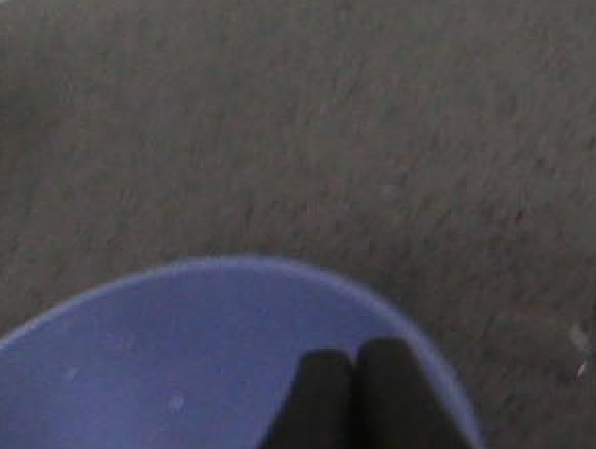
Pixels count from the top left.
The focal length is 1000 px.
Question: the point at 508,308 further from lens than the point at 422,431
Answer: yep

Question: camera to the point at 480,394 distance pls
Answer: 27.3 centimetres

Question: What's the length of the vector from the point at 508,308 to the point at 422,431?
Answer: 20.3 centimetres

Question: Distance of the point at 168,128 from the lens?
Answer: 42.1 centimetres

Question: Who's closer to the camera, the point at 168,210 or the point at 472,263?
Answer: the point at 472,263

